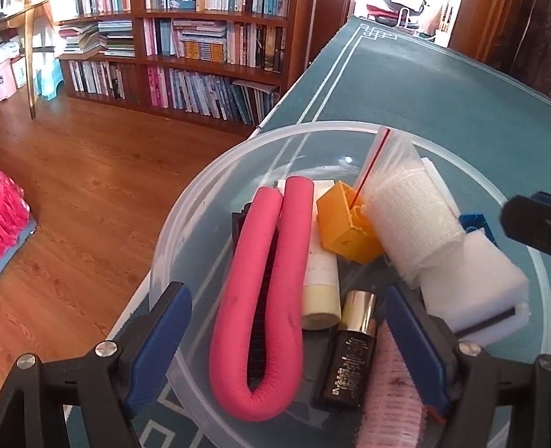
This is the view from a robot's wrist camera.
Give the 3D distance separating the spot at pixel (327,243) and the spot at pixel (330,264).
Answer: I'd say 0.012 m.
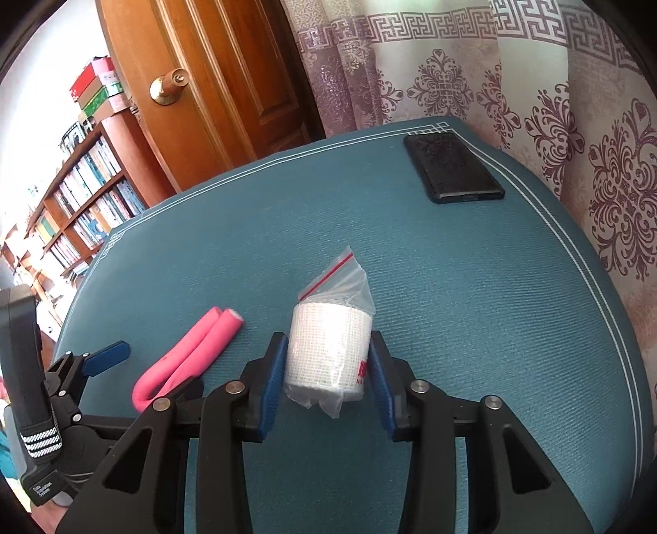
Give the 3D distance separating the spot at pixel (207,79) and the spot at pixel (122,314).
Answer: I'd say 0.511 m.
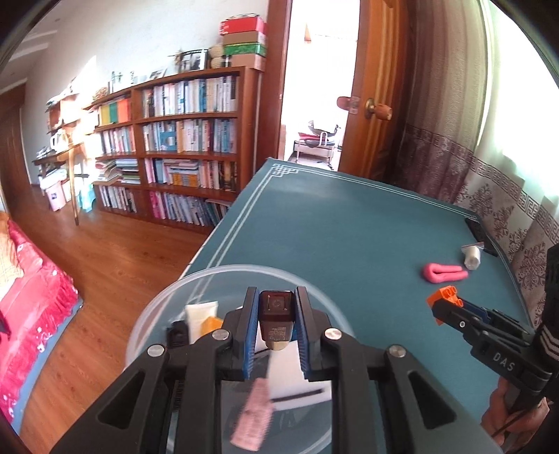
Give the 3D distance separating the spot at pixel (332,285) and the spot at pixel (315,374).
Answer: I'd say 0.229 m.
